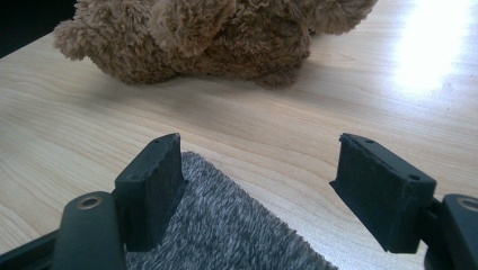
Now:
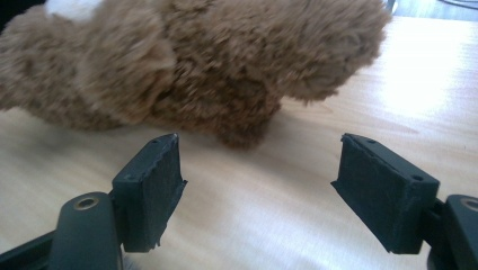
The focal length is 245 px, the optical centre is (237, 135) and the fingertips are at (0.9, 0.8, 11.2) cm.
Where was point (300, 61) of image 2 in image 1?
out of view
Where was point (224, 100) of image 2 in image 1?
[268, 38]
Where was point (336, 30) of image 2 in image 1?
out of view
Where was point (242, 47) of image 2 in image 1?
out of view
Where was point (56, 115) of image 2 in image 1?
[123, 61]
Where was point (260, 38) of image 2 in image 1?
out of view
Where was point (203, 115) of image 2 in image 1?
[251, 50]
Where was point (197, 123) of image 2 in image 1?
[244, 60]
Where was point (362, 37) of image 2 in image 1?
out of view
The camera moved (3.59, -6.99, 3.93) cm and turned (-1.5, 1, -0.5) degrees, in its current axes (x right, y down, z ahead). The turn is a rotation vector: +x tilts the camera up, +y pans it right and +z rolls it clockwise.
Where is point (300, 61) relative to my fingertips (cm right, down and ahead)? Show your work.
Match in image 1: out of view, so can't triangulate
Depth by eye ≈ 15.2 cm
Right of the camera = (x - centre x) × depth / focal length = (300 - 237) × 15.2 / 245 = 3.9 cm
Down from the camera = (y - centre y) × depth / focal length = (61 - 135) × 15.2 / 245 = -4.6 cm
From the fingertips = (right, down, depth) - fingertips = (3.9, -4.6, 15.2) - (0.9, 0.8, 11.2) = (3.0, -5.4, 4.0) cm
Between the fingers? no
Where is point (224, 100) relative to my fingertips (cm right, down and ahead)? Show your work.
Match in image 1: (268, 38)
Lens distortion: small
With the camera's turn undone = (268, 38) rotated by (1.5, -1, 0.5) degrees = (265, 31)
Parallax in y = 31 - 100 = -69 px
Pixels from centre = 31 - 135 = -104 px
Depth = (focal length × move down - pixels from centre × move ahead) / parallax = (245 × (-6.99) - (-104) × 3.93) / (-69) = (-1712.55 - (-408.72)) / (-69) = -1303.83 / (-69) = 18.9 cm
Right of the camera = (x - centre x) × depth / focal length = (224 - 237) × 18.9 / 245 = -1.0 cm
Down from the camera = (y - centre y) × depth / focal length = (100 - 135) × 18.9 / 245 = -2.7 cm
From the fingertips = (right, down, depth) - fingertips = (-1.0, -2.7, 18.9) - (0.9, 0.8, 11.2) = (-1.9, -3.5, 7.7) cm
Between the fingers? no
